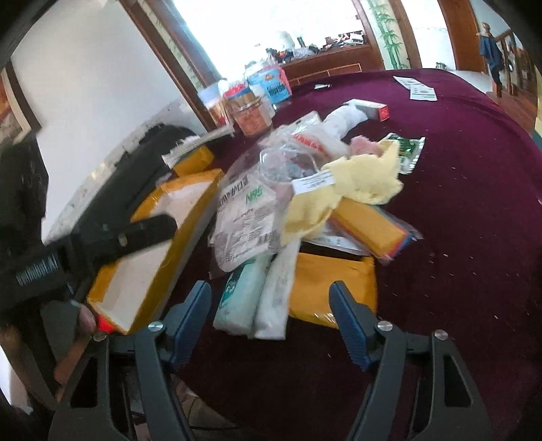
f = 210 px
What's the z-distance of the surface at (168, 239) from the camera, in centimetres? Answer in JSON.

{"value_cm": 11.7}

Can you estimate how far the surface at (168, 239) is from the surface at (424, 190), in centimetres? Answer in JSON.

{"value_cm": 24.8}

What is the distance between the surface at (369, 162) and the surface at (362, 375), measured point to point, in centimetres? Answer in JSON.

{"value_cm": 17.4}

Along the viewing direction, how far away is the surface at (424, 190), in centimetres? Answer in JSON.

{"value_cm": 18.2}

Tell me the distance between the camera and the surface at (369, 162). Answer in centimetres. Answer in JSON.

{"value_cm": 16.6}

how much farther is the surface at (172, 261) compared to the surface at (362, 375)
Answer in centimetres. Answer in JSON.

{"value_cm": 12.6}

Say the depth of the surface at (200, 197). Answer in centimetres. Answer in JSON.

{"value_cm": 28.8}

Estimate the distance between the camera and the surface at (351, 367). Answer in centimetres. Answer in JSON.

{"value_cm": 11.8}

